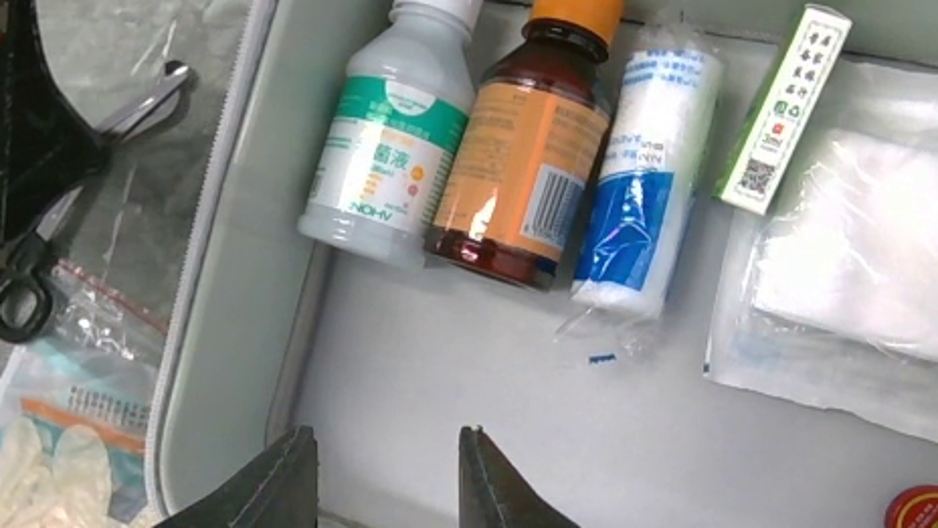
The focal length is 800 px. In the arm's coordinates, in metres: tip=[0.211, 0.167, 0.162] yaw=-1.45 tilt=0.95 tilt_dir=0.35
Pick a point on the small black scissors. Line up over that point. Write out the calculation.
Small black scissors: at (15, 290)
Going straight down, the gripper lands at: (525, 414)
Gap right in the picture ≈ -0.228 m
Gap up in the picture ≈ 0.053 m
Picture right, in the arm's axes = (cos(yaw), sin(yaw)) = (cos(-1.45), sin(-1.45)) = (0.121, -0.993)
Picture up, in the arm's axes = (-sin(yaw), cos(yaw)) = (0.993, 0.121)
Move = gap right × picture right + gap up × picture up = -0.228 × (0.121, -0.993) + 0.053 × (0.993, 0.121) = (0.025, 0.233) m
Goal = tip + move = (0.211, 0.167) + (0.025, 0.233) = (0.236, 0.400) m
Length of the move = √(0.025² + 0.233²) = 0.234 m
Lined up already (within 0.02 m)? 0.234 ≥ 0.02, so no
